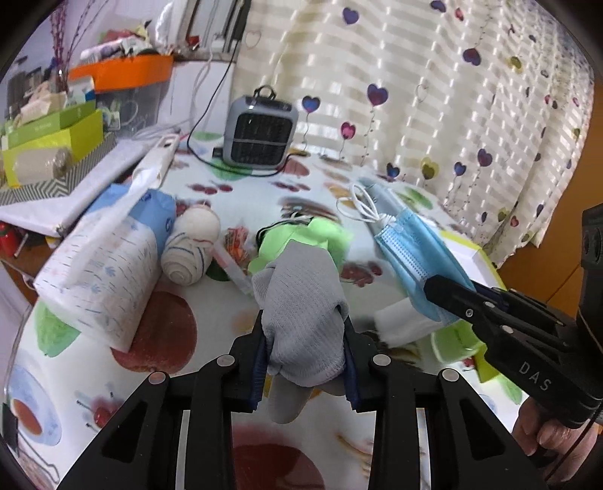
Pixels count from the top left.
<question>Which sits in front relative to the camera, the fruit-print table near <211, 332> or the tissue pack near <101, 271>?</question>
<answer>Measured from the camera, the closer of the fruit-print table near <211, 332> and the tissue pack near <101, 271> is the tissue pack.</answer>
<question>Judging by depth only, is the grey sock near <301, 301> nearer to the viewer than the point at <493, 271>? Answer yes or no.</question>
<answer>Yes</answer>
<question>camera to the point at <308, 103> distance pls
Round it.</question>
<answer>The camera is separated from the point at <308, 103> by 48 cm.</answer>
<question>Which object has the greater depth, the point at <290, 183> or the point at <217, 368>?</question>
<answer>From the camera's viewpoint, the farther of the point at <290, 183> and the point at <217, 368> is the point at <290, 183>.</answer>
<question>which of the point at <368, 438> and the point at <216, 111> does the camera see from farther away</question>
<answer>For the point at <368, 438> versus the point at <216, 111>, the deeper object is the point at <216, 111>.</answer>
